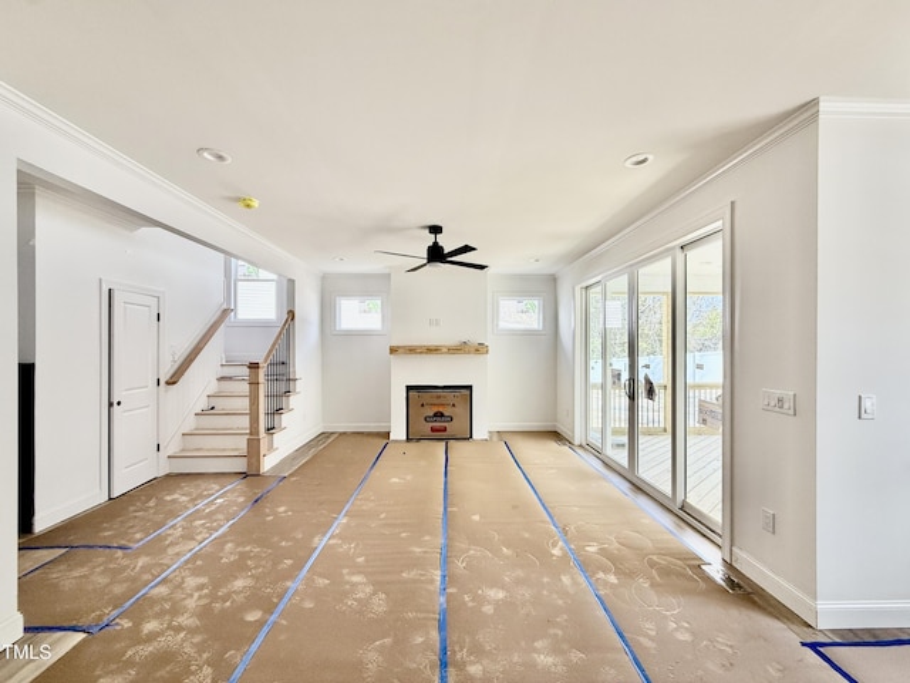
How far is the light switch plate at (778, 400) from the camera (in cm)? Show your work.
Endpoints: (762, 402), (795, 402)
Physical size ~ 18.3 cm
Apparent size = 795 - 762 = 33 px
Focal length ~ 400 px
Depth = focal length * physical size / apparent size = 400 * 18.3 / 33 = 221.8 cm
